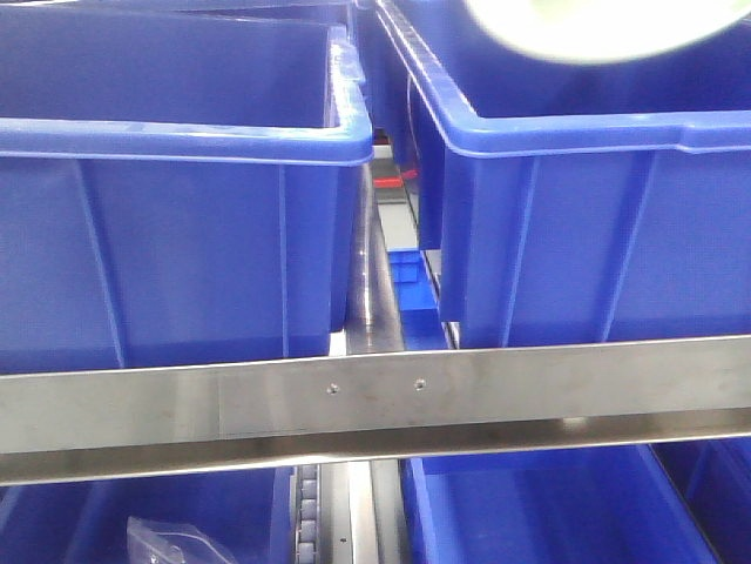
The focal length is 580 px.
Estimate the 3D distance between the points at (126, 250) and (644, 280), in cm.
31.7
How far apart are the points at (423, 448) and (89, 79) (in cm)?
48.6
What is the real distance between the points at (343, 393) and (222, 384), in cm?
7.8
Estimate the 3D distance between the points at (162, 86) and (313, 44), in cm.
16.2
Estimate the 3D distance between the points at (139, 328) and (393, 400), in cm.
17.0
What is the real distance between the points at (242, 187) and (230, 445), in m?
0.211
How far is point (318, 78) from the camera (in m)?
0.605
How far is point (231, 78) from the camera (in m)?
0.594
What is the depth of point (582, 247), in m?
0.352
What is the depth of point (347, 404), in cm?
38.8
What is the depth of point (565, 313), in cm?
38.0
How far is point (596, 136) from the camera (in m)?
0.298
